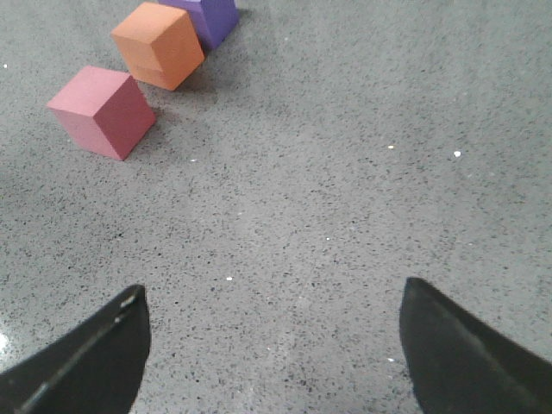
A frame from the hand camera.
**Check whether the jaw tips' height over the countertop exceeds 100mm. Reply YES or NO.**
YES.

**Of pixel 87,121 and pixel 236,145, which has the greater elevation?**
Pixel 87,121.

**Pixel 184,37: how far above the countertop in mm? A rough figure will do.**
Roughly 40mm.

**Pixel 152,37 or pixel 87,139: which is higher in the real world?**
Pixel 152,37.

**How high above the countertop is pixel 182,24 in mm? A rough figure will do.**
Roughly 53mm.

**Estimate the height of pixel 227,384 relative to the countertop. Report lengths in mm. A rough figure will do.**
Roughly 0mm.

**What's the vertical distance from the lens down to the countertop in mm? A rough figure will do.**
Roughly 289mm.

